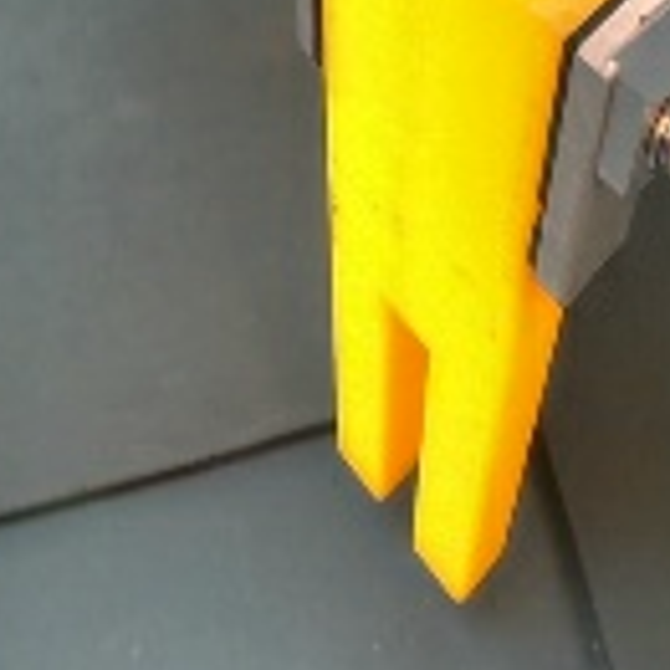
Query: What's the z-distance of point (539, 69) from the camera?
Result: 11.2 cm
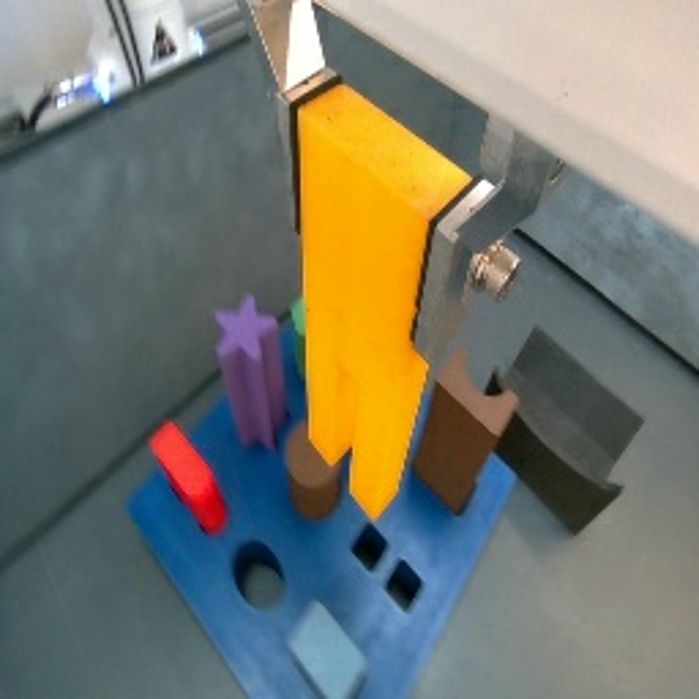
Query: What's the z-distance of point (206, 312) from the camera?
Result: 43.9 cm
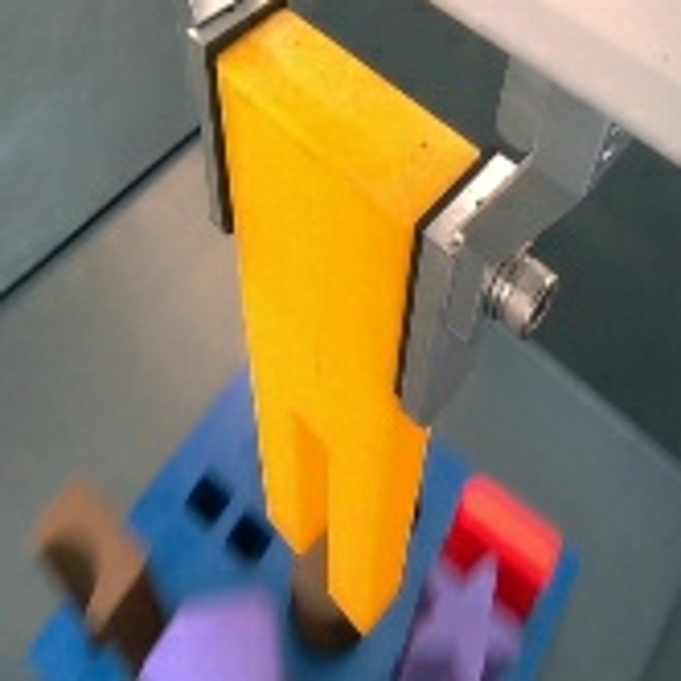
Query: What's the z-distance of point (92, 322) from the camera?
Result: 50.8 cm
